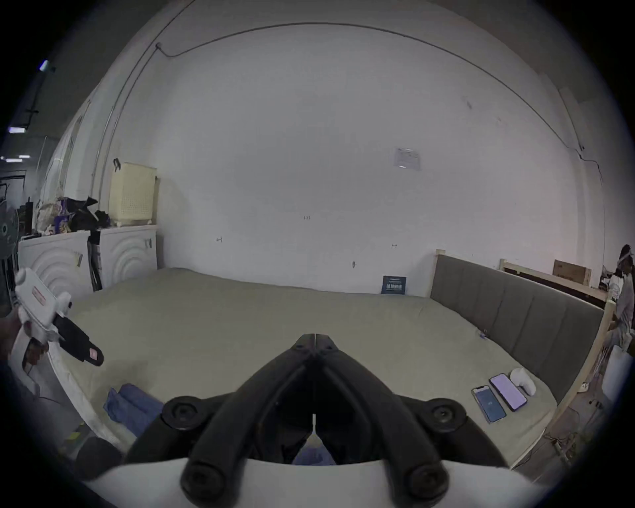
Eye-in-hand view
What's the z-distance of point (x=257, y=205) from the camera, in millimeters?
1223
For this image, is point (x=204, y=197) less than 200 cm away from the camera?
Yes.
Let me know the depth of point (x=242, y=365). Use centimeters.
46.1
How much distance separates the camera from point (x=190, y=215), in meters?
1.252
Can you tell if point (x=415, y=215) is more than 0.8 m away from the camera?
Yes.
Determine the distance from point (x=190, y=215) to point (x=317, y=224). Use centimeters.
100.6
